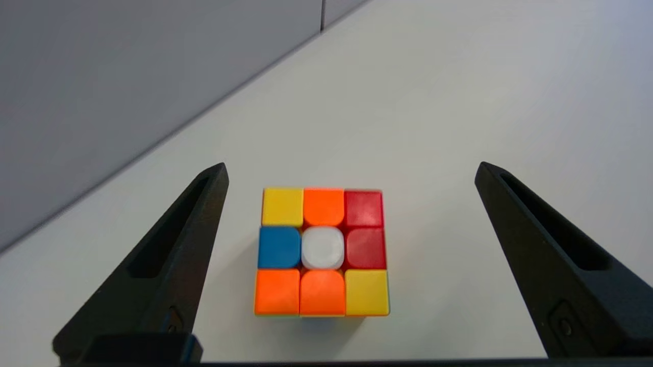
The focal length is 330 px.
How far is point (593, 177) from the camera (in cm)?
24.0
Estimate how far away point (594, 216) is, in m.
0.227
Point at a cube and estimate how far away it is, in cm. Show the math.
Pixel: (321, 252)
Opposite edges: (258, 252), (386, 252)
Apparent size = 386 - 258 = 128 px
True size: about 5.7 cm
Distance = focal length * true size / apparent size = 330 * 5.7 / 128 = 14.7 cm
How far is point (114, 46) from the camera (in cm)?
15.6
